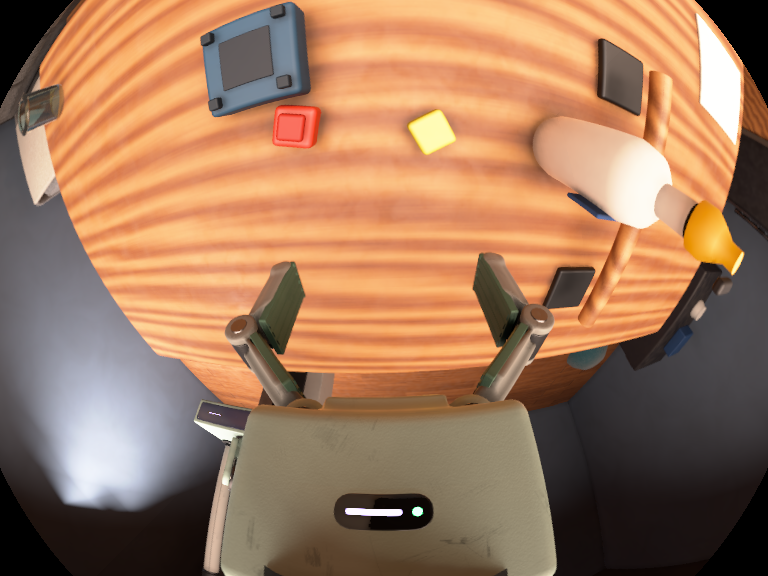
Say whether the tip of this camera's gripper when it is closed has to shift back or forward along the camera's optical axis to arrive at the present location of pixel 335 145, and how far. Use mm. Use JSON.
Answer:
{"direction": "forward", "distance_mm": 101}

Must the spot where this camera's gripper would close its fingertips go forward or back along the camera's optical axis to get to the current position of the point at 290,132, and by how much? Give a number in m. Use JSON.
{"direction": "forward", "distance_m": 0.060}

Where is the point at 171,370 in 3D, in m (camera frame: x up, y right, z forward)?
(-0.842, -2.169, 1.878)

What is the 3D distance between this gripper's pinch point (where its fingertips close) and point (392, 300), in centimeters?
24.4

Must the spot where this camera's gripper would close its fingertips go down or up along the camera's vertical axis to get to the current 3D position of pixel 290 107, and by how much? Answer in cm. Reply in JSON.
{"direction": "up", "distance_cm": 16.3}

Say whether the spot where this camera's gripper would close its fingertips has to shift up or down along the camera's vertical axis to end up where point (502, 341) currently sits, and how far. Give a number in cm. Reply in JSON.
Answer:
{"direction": "down", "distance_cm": 3.2}

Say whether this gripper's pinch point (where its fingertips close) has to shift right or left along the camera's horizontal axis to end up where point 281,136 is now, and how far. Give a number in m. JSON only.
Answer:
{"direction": "left", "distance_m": 0.098}

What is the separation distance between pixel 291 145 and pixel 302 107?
40mm

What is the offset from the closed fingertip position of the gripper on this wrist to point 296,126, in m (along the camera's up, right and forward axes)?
(0.141, -0.082, 0.057)

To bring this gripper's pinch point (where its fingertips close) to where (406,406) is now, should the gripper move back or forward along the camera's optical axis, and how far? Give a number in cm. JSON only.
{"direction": "back", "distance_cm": 7.8}

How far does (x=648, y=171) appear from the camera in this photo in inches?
3.63

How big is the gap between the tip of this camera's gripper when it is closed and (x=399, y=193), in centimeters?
17.0

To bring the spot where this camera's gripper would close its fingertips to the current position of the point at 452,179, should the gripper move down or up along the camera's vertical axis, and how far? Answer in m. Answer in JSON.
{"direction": "up", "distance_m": 0.113}

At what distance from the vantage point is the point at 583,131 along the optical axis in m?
0.143

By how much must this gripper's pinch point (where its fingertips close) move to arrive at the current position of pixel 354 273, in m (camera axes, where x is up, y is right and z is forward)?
(0.012, -0.042, 0.211)

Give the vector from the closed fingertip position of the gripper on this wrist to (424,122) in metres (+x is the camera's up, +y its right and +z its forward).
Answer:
(0.148, 0.036, 0.067)

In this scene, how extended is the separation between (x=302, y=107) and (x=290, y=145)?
4.0cm

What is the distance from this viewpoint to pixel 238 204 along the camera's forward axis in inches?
10.85

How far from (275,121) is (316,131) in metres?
0.043

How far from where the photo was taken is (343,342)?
44.6 cm
